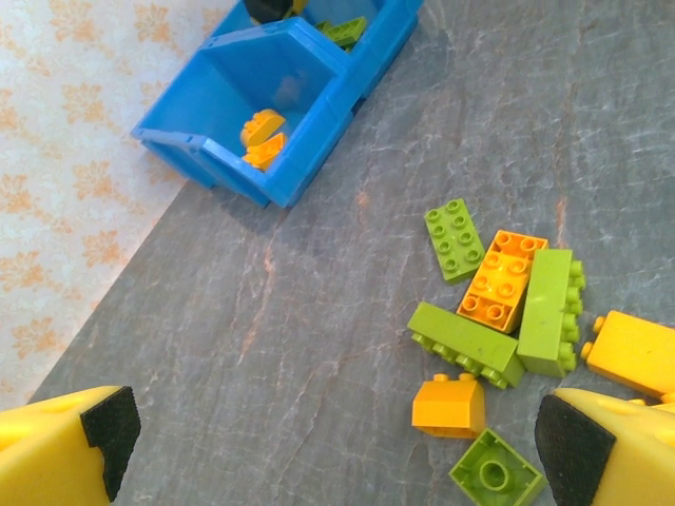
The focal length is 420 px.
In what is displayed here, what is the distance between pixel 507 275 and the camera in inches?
9.95

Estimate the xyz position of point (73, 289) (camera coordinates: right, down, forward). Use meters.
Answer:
(-0.352, 0.048, 0.559)

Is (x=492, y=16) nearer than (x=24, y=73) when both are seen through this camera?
Yes

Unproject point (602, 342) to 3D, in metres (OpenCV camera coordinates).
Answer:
(0.138, 0.045, 0.210)

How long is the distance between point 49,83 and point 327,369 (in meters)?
0.480

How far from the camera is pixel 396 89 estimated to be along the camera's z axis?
0.449 m

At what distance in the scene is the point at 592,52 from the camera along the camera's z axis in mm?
329

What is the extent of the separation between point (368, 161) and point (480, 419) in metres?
0.262

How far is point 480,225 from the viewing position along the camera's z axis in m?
0.303

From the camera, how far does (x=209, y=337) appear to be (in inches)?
15.91

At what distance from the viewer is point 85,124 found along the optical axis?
52.6 centimetres

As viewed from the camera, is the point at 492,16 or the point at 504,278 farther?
the point at 492,16

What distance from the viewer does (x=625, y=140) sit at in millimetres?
275

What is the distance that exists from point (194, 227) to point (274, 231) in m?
0.152

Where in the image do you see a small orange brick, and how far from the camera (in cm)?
(448, 406), 21.9 cm

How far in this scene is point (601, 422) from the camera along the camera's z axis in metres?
0.073

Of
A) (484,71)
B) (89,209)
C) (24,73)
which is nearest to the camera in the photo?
(484,71)

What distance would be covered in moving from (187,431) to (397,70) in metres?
0.427
